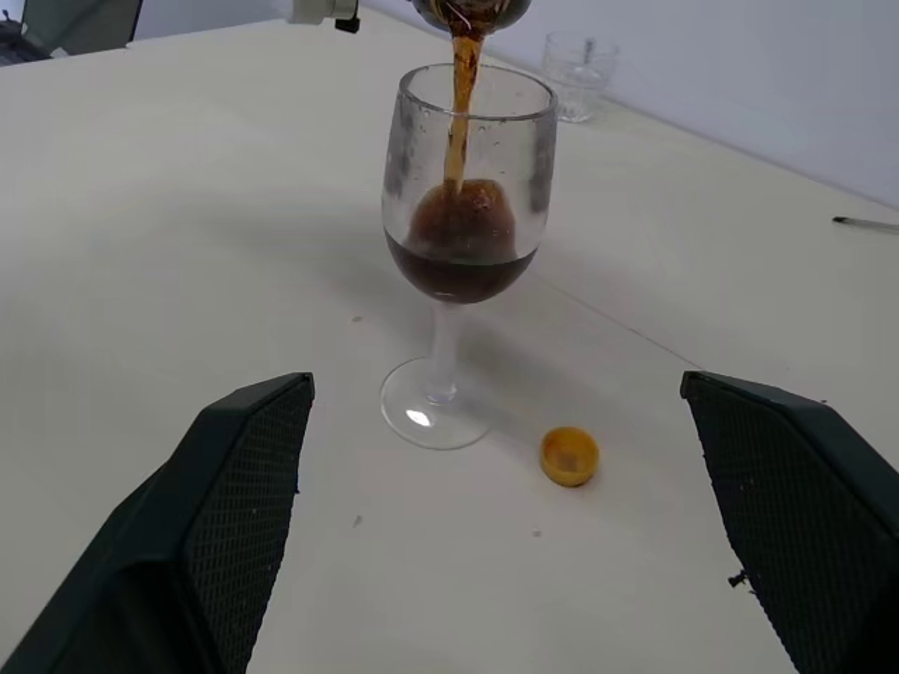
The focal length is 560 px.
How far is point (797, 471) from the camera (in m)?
0.07
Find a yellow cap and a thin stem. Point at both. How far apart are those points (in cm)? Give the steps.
Yellow cap: pixel (569, 452), depth ~ 29.5 cm
Thin stem: pixel (441, 389), depth ~ 31.5 cm
Gap across the image ~ 7.5 cm
Depth gap = 31.5 - 29.5 = 2.0 cm
Total distance = sqrt(gap across the image**2 + depth gap**2) = sqrt(7.5**2 + 2.0**2) = 7.8 cm
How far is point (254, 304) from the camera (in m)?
0.36
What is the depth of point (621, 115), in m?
0.65
